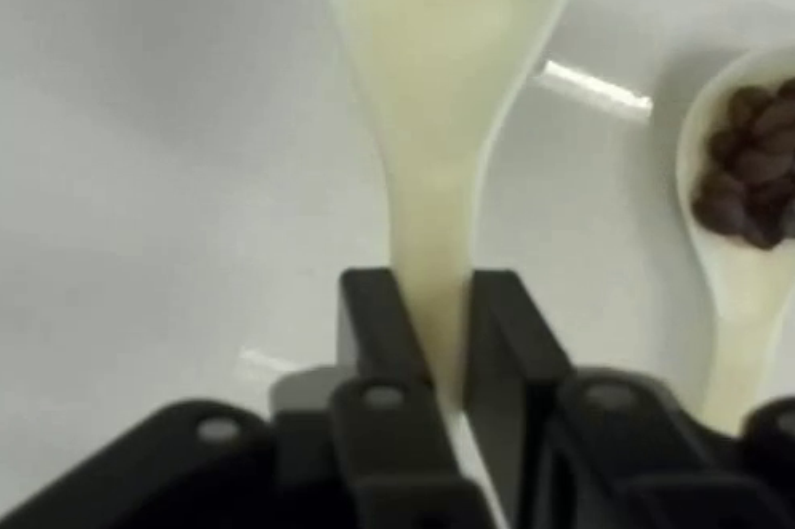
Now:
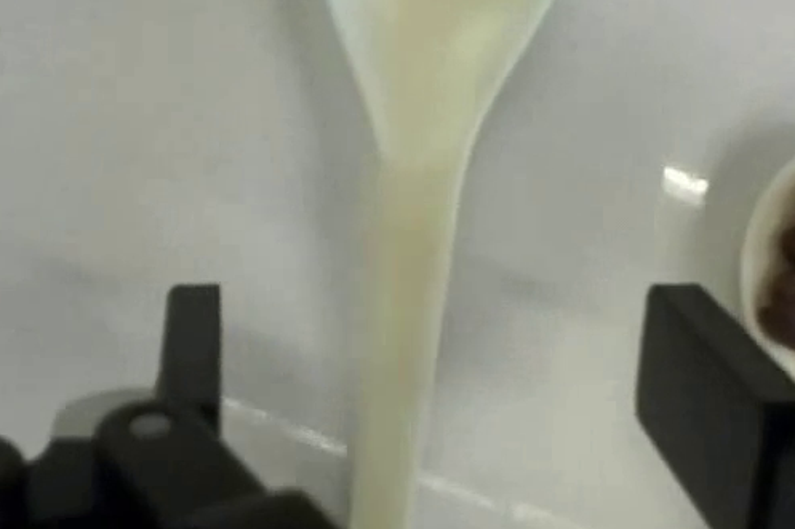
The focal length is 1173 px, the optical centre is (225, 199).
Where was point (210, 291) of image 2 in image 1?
moved
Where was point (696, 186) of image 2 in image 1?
[638, 101]
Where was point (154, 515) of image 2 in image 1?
on the gripper
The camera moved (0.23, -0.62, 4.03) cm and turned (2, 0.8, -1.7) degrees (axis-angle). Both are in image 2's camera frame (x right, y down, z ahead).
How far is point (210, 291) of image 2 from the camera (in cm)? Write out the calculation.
Match in image 1: it moved, so can't triangulate
Estimated depth ≈ 15.8 cm
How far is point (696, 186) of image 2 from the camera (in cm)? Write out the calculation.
Match in image 1: (638, 101)
Lens distortion: small
Without the rotation = (638, 101) rotated by (-2, -0.8, 1.7) degrees = (621, 154)
Shift in x = 621 - 696 = -75 px
Pixels from centre = 621 - 225 = 396 px
Depth = (focal length · move right - pixels from centre · move ahead) / shift = (1173 · 0.23 - 396 · 4.03) / (-75) = (269.79 - 1595.88) / (-75) = -1326.09 / (-75) = 17.7 cm
